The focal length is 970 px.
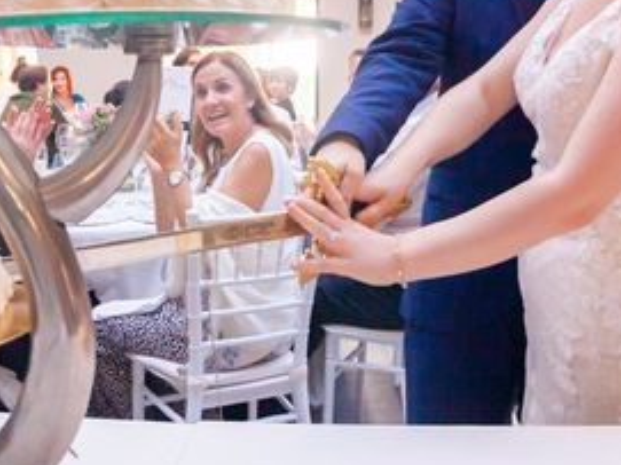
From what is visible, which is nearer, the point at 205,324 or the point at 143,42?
the point at 143,42

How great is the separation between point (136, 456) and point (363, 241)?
0.39 meters

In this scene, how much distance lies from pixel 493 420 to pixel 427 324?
216 mm

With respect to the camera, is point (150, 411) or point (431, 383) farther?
point (150, 411)

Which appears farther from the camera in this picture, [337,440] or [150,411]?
[150,411]

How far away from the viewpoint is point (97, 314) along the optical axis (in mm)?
3303

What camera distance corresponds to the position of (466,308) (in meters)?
1.85

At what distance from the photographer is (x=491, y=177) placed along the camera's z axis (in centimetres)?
184

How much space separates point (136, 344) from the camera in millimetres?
3303

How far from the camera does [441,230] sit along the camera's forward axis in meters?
1.29

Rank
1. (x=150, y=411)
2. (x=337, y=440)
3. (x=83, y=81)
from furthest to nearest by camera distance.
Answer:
(x=83, y=81) > (x=150, y=411) > (x=337, y=440)

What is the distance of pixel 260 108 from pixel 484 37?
6.02 feet

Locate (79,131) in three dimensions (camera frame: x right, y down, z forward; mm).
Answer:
(-1317, -576, 5498)

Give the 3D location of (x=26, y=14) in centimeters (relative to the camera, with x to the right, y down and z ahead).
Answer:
(-21, -16, 71)

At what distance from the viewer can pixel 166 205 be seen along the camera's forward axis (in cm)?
331

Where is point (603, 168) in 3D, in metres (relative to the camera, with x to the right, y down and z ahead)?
(0.38, -0.08, 1.25)

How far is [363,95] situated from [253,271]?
1.56 meters

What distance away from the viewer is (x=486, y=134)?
72.0 inches

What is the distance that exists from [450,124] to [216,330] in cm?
172

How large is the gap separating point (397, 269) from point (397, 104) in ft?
1.75

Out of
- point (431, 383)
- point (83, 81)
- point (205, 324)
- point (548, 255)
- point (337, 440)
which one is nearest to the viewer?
point (337, 440)

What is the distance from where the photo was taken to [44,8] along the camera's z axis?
747mm

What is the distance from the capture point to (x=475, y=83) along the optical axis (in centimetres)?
169
